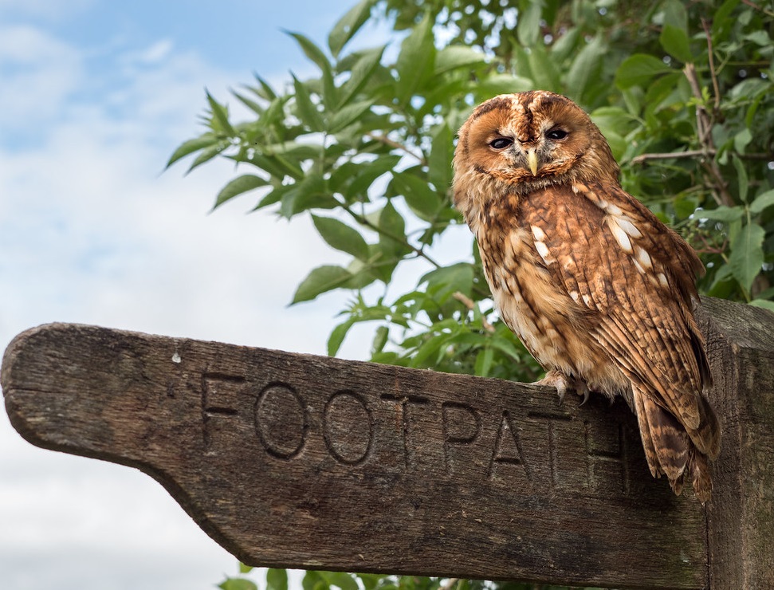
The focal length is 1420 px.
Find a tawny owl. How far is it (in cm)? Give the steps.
Location: (587, 273)
Opposite edges: (489, 100), (709, 496)
Size in pixels = √((709 − 489)² + (496 − 100)²) = 453 px
Actual size ≈ 38.0 cm
Distance = focal length × actual size ÷ size in pixels = 1420 × 38.0 ÷ 453 = 119.1 cm
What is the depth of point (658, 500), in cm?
116.2
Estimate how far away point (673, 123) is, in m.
1.638
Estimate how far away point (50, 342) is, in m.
0.923
